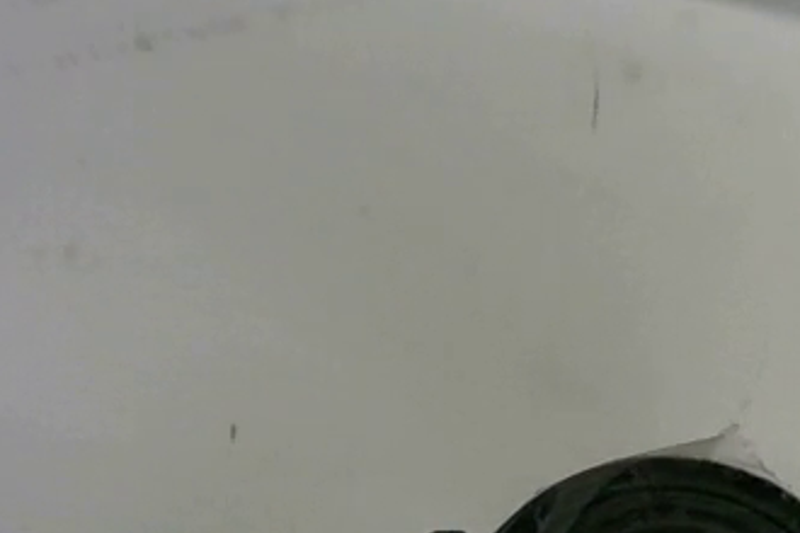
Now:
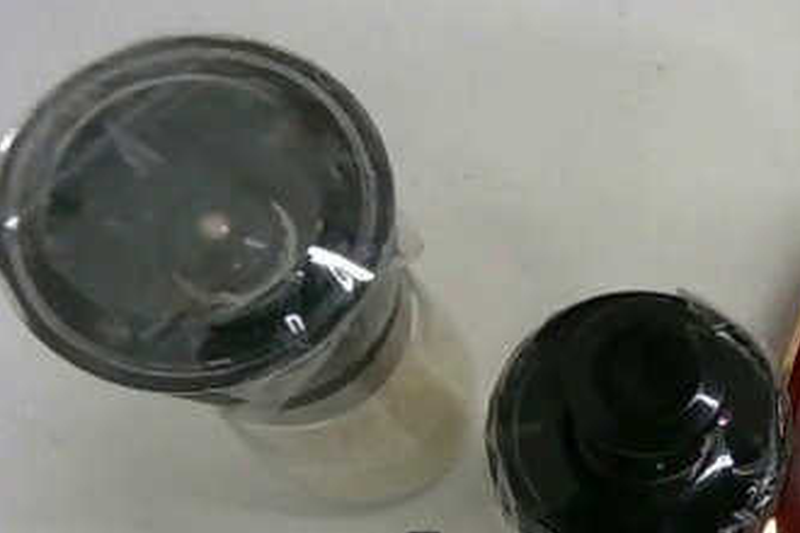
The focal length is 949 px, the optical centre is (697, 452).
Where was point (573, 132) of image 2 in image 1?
out of view
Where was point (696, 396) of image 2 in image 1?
moved
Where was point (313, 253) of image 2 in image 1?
out of view
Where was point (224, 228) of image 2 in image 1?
out of view
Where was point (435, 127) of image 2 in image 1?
out of view
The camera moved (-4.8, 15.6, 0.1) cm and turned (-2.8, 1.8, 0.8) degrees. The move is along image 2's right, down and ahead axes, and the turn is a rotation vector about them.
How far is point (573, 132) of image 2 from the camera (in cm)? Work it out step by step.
Same point in image 1: out of view, so can't triangulate
Depth by eye ≈ 30.3 cm
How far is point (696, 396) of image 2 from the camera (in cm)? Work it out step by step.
Same point in image 1: it moved, so can't triangulate
Depth by eye ≈ 14.0 cm
